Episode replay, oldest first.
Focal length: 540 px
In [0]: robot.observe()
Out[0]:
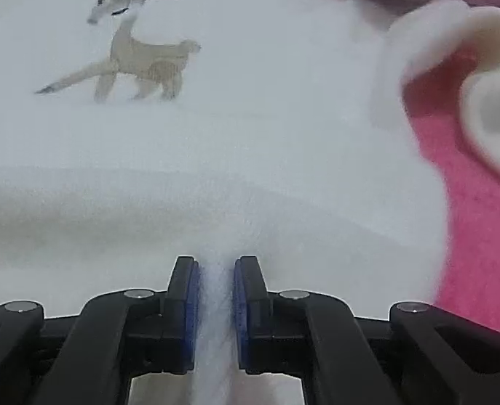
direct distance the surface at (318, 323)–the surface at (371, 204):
17.3 cm
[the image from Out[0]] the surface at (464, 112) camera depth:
34.6 cm
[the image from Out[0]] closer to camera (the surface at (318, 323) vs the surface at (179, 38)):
the surface at (318, 323)
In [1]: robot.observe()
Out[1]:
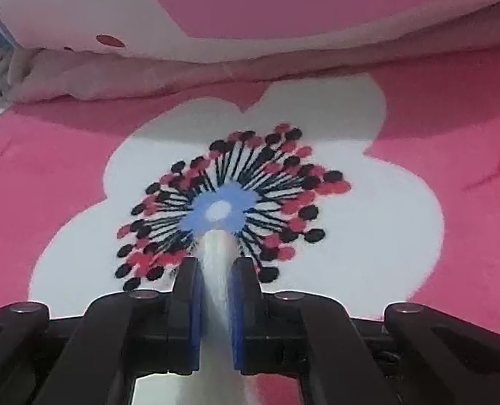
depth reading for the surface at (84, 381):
7.0 cm
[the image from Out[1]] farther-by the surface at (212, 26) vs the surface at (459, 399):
23.2 cm
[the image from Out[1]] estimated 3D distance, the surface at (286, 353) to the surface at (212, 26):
23.3 cm
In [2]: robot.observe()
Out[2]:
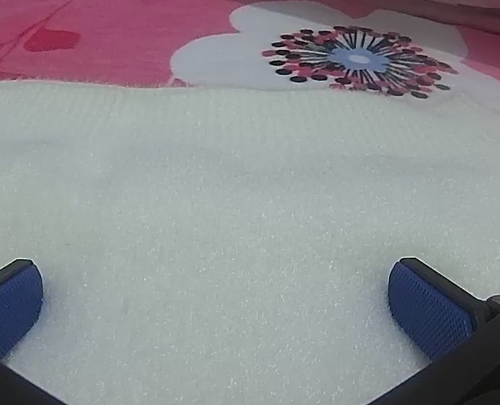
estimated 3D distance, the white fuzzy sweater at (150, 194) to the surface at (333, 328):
6.7 cm
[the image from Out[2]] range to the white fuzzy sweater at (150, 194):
15.7 cm
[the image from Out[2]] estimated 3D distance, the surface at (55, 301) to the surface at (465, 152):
14.5 cm
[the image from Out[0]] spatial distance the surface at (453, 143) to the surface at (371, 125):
6.7 cm
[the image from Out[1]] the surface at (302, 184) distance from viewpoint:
29.0 cm
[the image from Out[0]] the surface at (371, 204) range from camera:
25.7 cm
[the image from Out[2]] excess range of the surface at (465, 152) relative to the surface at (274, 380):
7.3 cm
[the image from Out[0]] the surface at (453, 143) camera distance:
34.6 cm
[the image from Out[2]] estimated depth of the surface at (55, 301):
12.3 cm
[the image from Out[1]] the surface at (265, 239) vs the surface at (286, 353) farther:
the surface at (265, 239)
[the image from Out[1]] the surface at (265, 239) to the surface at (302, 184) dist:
3.9 cm
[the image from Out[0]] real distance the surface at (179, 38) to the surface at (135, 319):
33.1 cm
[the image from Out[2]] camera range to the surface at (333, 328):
12.3 cm
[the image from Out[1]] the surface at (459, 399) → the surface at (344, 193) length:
21.6 cm
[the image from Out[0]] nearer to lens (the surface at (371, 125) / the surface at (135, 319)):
the surface at (135, 319)
